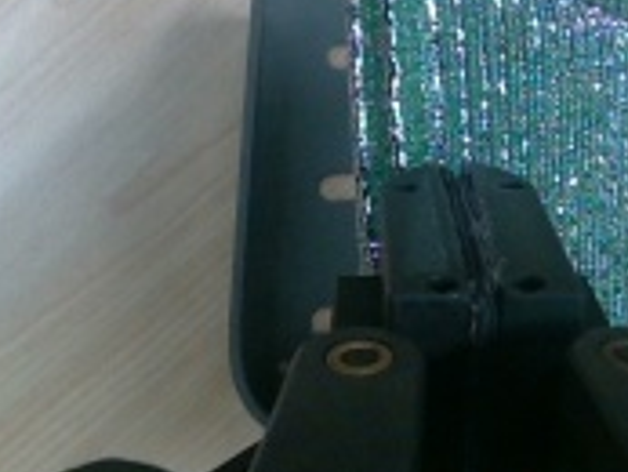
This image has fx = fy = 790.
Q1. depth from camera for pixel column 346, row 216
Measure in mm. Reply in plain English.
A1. The depth is 240 mm.

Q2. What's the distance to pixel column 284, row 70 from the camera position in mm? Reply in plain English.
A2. Pixel column 284, row 70 sits about 239 mm away.

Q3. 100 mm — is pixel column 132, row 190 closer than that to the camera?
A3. No

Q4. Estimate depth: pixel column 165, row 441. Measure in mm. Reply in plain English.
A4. About 237 mm.

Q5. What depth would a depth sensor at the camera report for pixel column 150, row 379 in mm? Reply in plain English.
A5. It's roughly 237 mm from the lens.

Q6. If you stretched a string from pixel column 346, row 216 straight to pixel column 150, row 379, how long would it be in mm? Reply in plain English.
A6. About 75 mm.

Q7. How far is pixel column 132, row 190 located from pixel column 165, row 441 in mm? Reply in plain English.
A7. Just about 74 mm.

